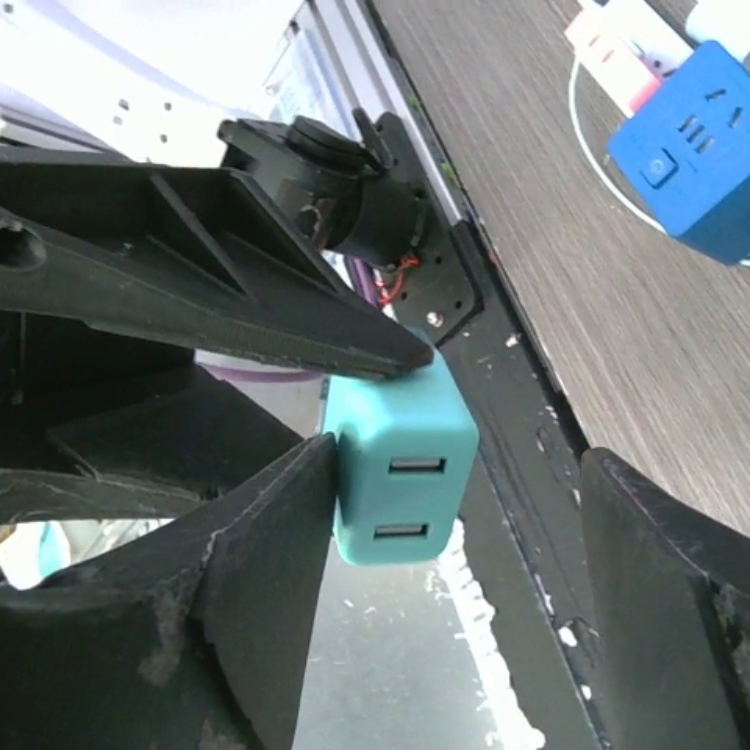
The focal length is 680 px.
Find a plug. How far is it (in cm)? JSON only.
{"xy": [400, 422], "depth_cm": 13.4}
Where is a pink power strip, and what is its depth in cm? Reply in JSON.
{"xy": [625, 78], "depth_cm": 29.4}
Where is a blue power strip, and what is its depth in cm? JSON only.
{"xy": [732, 172], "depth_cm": 25.3}
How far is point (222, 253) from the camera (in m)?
0.149
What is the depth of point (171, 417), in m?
0.178
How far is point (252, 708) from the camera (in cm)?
9.0
